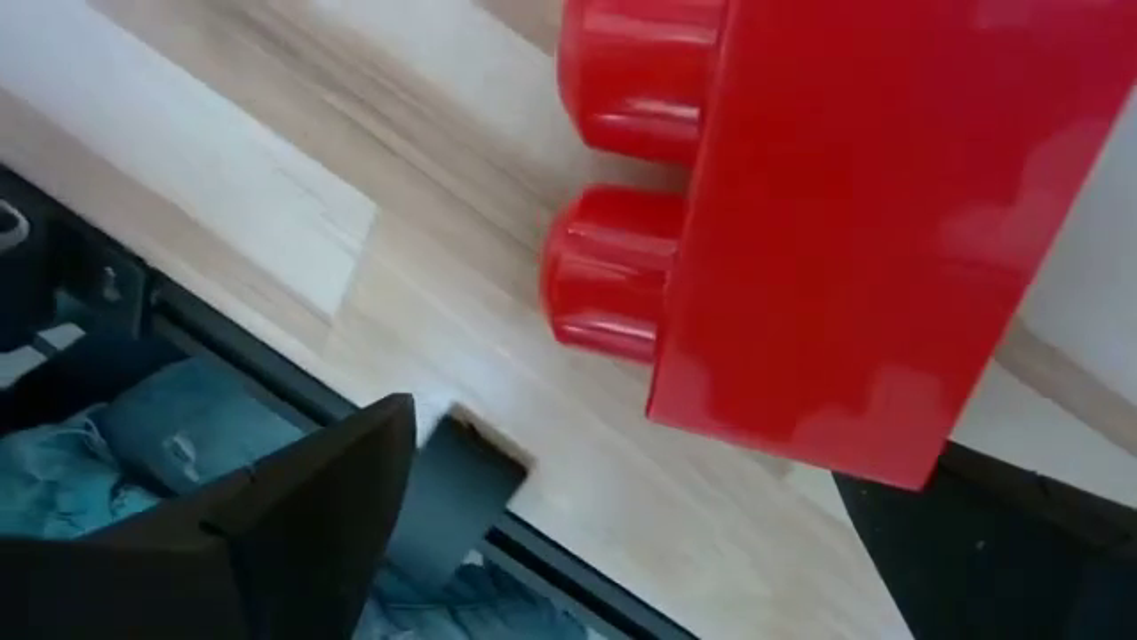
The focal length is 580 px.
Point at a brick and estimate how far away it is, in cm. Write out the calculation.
Pixel: (835, 212)
Edge pixels: (544, 245), (1050, 245)
Size in pixels = 1050 - 544 = 506 px
Real size: about 5.9 cm
Depth = focal length * real size / size in pixels = 580 * 5.9 / 506 = 6.8 cm
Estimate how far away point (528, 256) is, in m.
0.11
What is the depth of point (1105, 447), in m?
0.10
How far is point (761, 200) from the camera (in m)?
0.07
